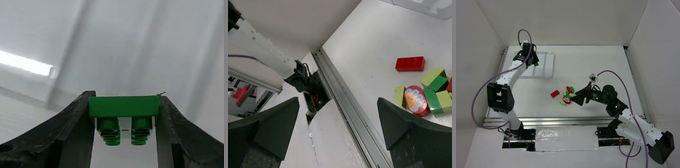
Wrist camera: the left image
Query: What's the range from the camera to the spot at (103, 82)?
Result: about 31.8 cm
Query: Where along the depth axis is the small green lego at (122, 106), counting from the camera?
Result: about 12.4 cm
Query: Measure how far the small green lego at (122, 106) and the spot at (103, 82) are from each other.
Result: about 19.5 cm
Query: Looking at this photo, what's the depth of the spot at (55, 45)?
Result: about 30.7 cm
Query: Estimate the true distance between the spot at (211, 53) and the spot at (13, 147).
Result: about 30.4 cm
